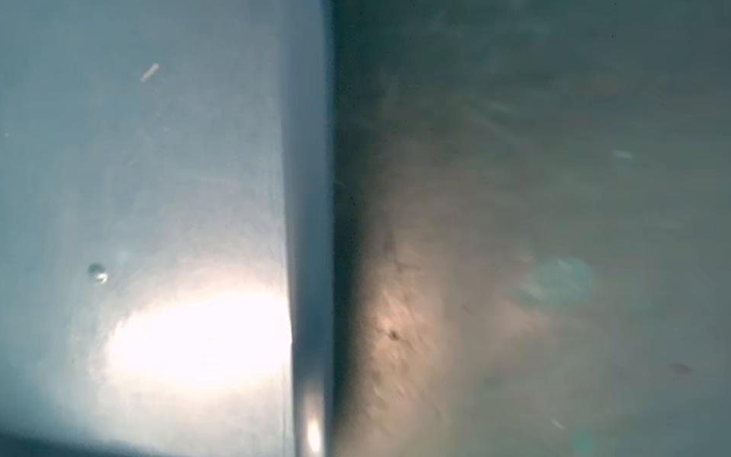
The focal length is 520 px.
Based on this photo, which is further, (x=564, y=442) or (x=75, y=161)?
(x=564, y=442)

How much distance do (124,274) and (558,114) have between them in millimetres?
126

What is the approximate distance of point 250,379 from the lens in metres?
0.161

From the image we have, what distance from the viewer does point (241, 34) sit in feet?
0.398

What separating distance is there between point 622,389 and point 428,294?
6.1 cm

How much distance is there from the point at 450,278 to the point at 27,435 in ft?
0.554

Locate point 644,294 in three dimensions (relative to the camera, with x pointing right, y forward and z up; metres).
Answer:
(0.071, 0.139, -0.016)

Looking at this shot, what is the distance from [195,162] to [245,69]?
27mm

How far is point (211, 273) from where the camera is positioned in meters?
0.148

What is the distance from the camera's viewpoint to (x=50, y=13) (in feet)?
0.405

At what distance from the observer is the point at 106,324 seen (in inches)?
6.28

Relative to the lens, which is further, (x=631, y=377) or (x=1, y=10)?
(x=631, y=377)

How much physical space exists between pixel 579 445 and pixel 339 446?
7.4 cm

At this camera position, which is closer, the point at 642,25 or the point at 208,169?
the point at 642,25

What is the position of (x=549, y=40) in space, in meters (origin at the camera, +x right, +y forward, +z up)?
(0.039, 0.117, 0.038)

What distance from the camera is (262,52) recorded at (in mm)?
122

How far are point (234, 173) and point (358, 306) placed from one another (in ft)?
0.163

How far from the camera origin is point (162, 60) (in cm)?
12.6

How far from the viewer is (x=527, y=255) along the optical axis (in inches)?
5.44

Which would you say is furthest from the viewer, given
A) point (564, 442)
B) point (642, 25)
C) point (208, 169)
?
point (564, 442)

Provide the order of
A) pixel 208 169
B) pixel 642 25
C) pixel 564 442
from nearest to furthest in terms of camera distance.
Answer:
pixel 642 25
pixel 208 169
pixel 564 442

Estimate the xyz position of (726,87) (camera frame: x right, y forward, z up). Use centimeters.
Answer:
(7.6, 11.8, 2.8)

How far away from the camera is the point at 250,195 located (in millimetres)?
137
